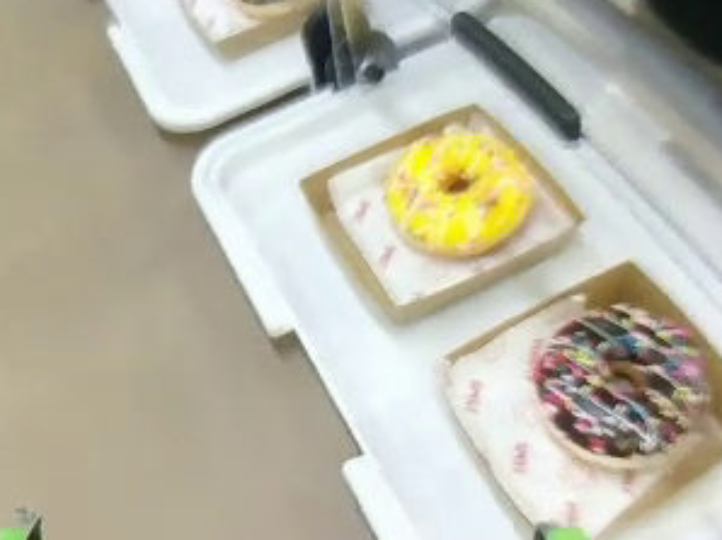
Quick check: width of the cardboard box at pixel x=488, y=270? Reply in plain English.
The real width of the cardboard box at pixel x=488, y=270 is roughly 5.6 in.
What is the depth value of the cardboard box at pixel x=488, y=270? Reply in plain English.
The cardboard box at pixel x=488, y=270 is at a depth of 20.2 in.
